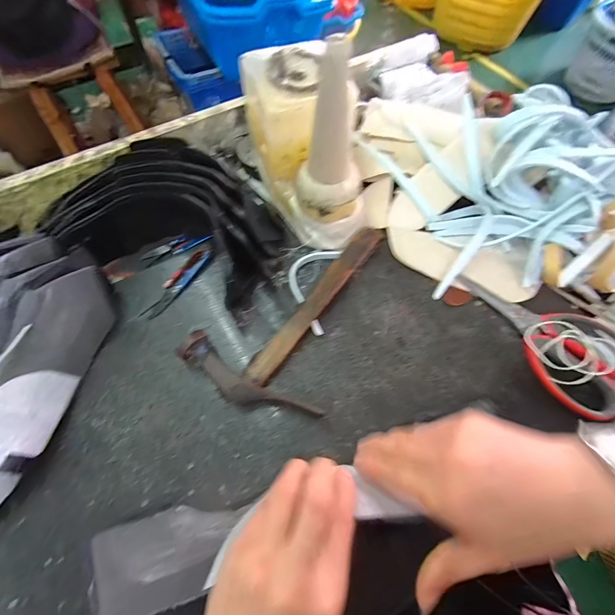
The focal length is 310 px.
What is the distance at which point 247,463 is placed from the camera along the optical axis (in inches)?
10.93

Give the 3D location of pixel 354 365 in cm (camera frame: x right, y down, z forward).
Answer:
(4.9, 6.0, 31.6)

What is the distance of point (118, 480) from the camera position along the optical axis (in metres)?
0.27

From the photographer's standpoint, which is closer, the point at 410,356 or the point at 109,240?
the point at 410,356

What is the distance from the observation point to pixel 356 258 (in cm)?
33.8

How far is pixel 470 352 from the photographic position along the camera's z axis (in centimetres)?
32.3

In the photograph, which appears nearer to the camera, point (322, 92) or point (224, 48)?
point (322, 92)

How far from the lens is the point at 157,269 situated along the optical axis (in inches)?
14.85

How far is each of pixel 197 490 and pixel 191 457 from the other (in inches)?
1.10

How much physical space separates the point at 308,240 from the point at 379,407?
0.20m

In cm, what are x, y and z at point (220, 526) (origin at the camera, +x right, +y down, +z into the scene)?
(-6.9, 17.2, 24.0)

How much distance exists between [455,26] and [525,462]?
7.643 feet

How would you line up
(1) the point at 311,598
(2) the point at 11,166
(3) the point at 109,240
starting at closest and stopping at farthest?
(1) the point at 311,598
(3) the point at 109,240
(2) the point at 11,166

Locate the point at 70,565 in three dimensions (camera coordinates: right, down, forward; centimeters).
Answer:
(-19.1, 20.8, 24.6)

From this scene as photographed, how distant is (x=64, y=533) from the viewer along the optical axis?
253mm

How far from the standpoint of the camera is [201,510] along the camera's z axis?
0.25 m

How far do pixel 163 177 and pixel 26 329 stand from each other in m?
0.20

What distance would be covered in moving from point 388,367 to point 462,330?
95mm

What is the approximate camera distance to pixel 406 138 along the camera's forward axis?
0.39 metres

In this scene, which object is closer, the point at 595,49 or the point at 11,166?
the point at 11,166

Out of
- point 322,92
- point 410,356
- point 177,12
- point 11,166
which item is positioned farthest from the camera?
point 11,166

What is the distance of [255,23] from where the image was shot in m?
0.79

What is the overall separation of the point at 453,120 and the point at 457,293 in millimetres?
217
